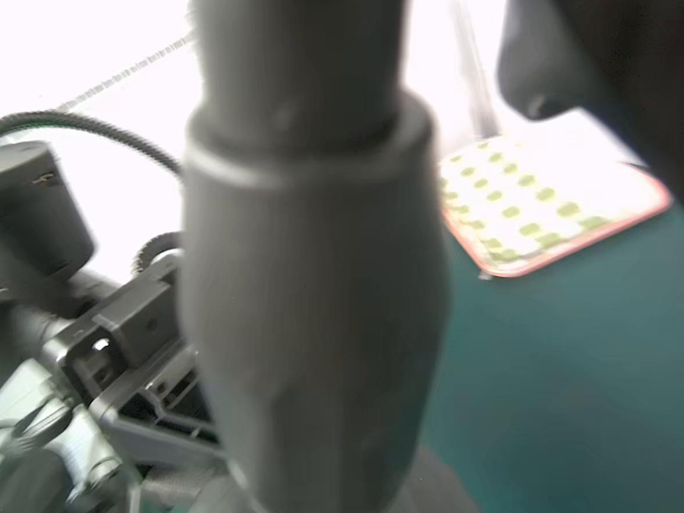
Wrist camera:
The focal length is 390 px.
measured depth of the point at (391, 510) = 7.4 cm.
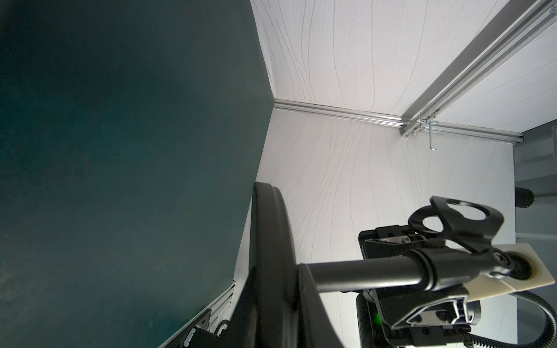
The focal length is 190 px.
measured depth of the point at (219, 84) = 39.2 cm.
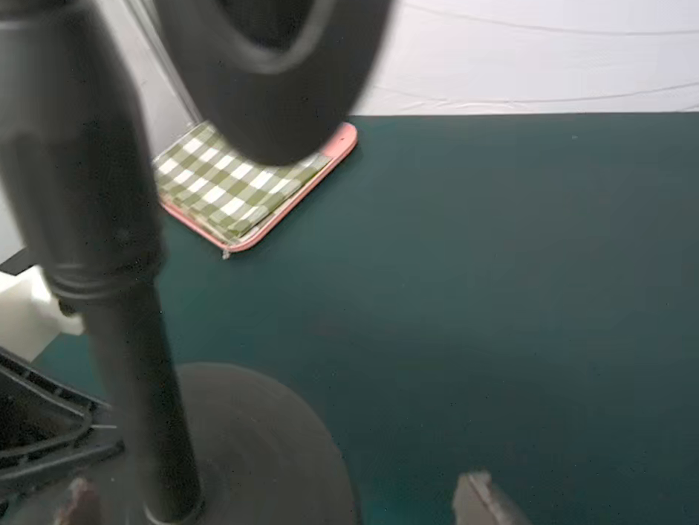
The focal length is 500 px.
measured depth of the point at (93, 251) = 8.1 cm.
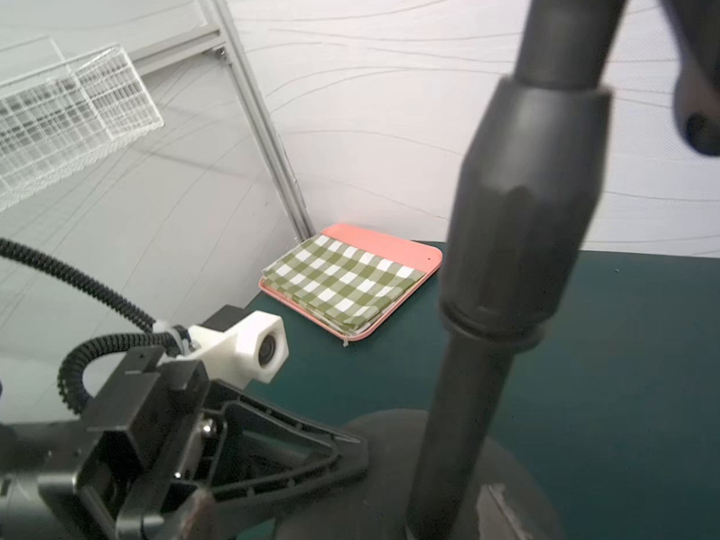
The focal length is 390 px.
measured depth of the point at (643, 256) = 53.3 cm.
